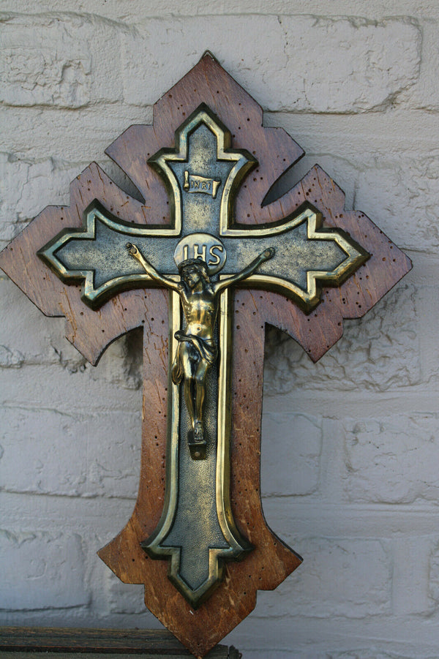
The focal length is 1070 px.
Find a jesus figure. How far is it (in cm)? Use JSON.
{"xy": [197, 326], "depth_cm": 71.4}
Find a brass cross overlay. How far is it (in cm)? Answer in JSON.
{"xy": [229, 255], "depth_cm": 72.8}
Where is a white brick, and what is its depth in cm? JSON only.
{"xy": [281, 60], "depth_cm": 76.9}
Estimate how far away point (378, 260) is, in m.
0.724
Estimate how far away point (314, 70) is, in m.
0.768
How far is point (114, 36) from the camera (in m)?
0.775
